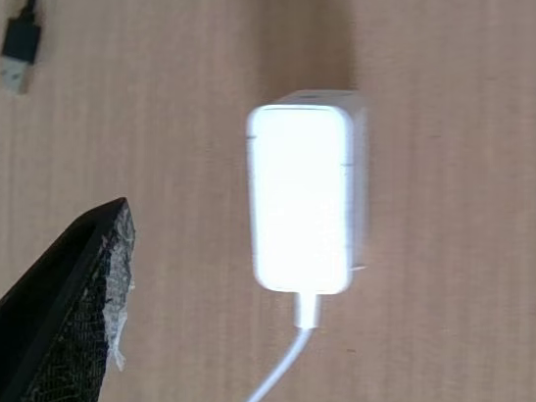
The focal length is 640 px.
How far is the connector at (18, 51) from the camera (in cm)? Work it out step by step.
True size ≈ 3.4 cm
Endpoints: (10, 90), (27, 13)
Apparent size = √((27 − 10)² + (90 − 13)²) = 79 px
Depth = focal length × true size / apparent size = 640 × 3.4 / 79 = 27.5 cm
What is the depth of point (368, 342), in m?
0.238
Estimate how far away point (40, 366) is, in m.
0.075
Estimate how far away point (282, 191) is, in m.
0.186
